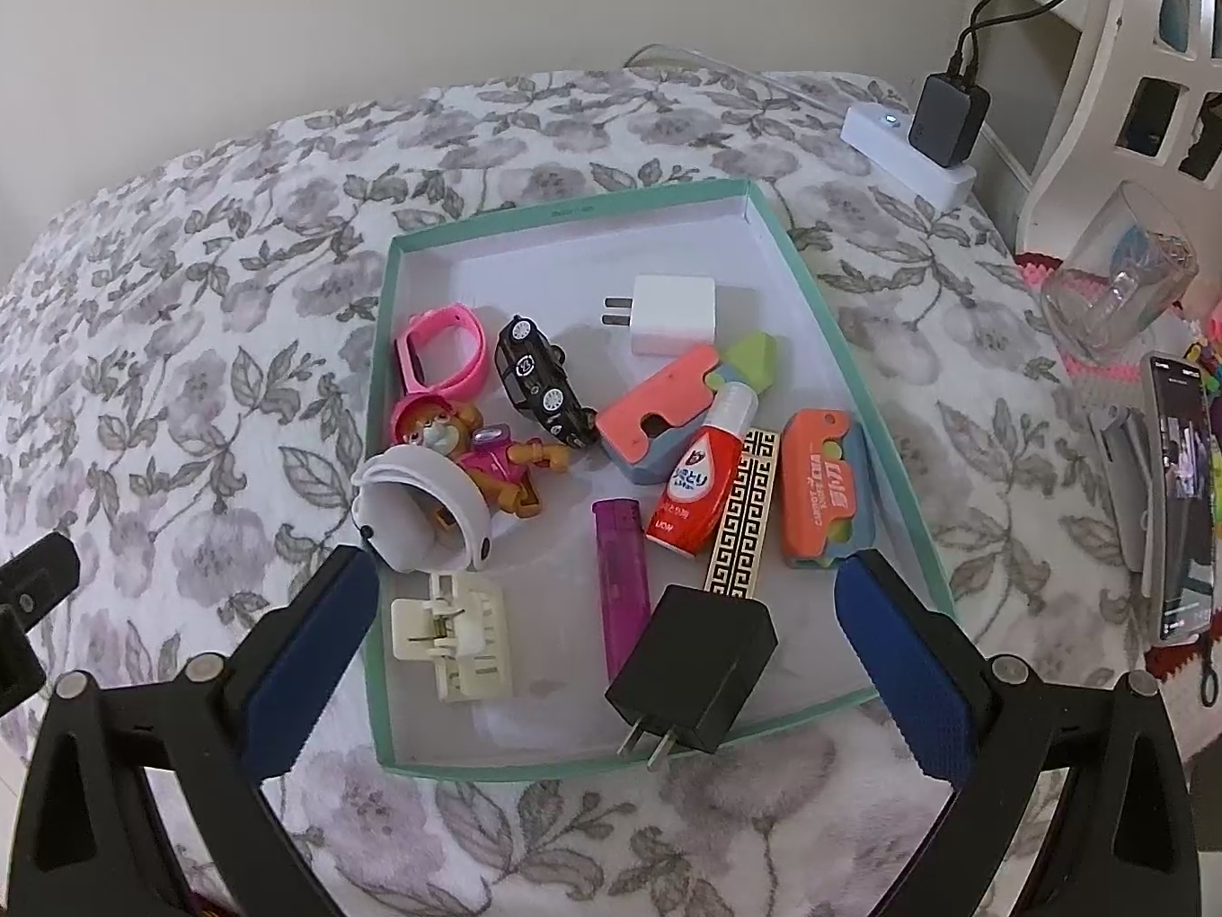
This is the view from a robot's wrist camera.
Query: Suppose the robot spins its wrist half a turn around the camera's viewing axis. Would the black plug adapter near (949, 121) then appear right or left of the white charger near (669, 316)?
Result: left
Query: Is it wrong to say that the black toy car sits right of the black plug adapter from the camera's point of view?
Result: yes
